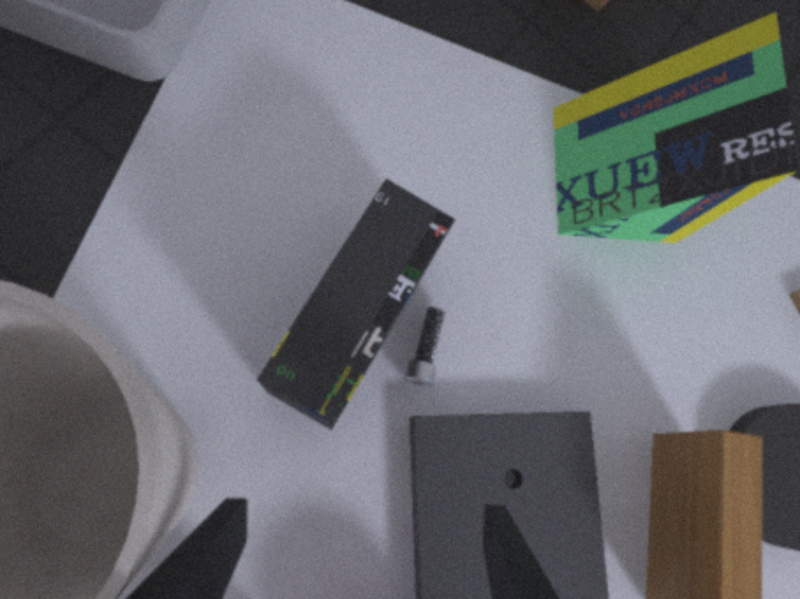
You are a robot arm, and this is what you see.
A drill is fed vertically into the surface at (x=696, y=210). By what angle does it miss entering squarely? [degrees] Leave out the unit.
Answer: 90
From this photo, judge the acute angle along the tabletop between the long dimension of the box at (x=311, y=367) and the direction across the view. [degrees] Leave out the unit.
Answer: 60
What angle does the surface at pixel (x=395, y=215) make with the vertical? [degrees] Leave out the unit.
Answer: 90
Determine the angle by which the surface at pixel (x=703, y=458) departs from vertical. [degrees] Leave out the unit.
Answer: 0
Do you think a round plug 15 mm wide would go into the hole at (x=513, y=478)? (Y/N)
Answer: N
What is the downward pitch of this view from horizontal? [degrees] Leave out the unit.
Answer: 74
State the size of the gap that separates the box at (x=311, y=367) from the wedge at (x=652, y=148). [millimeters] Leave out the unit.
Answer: 57
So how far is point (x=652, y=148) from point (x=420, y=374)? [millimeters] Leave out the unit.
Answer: 129
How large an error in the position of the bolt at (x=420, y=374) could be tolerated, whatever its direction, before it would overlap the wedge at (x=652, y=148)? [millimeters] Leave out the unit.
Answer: 65
